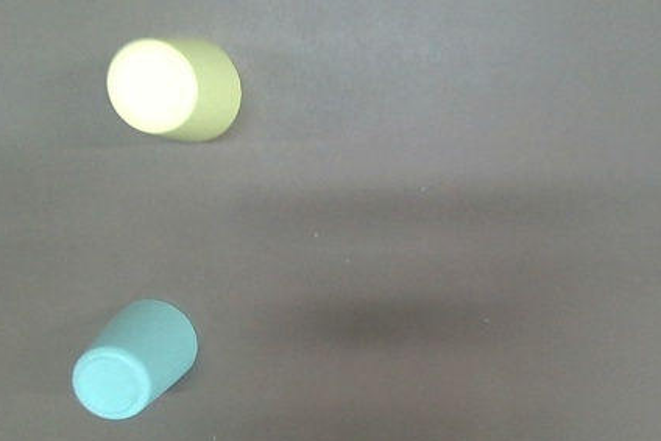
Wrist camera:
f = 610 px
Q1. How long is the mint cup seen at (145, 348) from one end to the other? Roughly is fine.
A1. Around 0.10 m.

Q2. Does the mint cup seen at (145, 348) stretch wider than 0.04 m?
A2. Yes.

